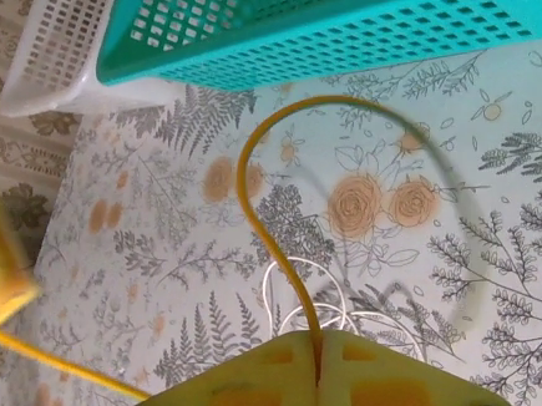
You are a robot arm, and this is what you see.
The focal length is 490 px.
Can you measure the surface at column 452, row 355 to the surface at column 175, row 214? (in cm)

28.1 cm

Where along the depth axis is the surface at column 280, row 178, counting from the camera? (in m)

0.353 m

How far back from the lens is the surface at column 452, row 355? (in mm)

231 mm

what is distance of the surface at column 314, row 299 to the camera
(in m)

0.302 m

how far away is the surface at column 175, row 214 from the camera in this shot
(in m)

0.444 m

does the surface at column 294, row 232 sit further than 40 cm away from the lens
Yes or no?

No

